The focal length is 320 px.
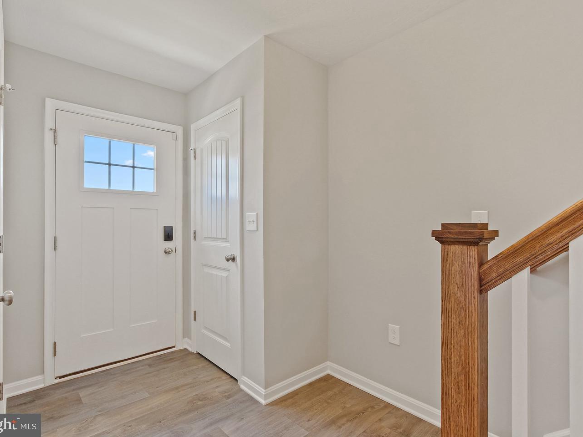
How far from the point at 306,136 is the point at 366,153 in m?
0.47

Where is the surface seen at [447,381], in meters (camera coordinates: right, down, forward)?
(0.42, 0.44, 0.85)

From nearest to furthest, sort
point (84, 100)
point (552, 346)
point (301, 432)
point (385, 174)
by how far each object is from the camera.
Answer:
point (552, 346), point (301, 432), point (385, 174), point (84, 100)

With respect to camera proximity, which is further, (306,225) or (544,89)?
(306,225)

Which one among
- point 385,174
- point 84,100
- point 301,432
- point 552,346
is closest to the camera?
point 552,346

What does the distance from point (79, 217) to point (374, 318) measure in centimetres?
233

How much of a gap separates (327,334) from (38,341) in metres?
2.11

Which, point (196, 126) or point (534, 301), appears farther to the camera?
point (196, 126)

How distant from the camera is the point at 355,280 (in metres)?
2.32

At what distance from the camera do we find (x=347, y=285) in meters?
2.38

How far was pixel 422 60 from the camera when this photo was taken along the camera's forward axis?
1.94 meters

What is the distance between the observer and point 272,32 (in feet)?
6.87

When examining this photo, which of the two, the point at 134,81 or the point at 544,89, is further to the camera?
the point at 134,81

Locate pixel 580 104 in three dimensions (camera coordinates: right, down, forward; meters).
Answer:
(1.29, -0.51, 1.39)

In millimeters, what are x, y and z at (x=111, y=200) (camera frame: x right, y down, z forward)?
(-1466, -147, 2626)

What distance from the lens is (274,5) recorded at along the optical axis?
6.02 feet

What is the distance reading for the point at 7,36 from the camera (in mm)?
2156

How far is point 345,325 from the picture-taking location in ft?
7.88

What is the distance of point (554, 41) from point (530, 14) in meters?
0.19

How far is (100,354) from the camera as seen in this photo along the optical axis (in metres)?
2.55

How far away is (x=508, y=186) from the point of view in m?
1.60

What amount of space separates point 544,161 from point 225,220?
2008mm

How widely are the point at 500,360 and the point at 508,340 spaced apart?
12 cm
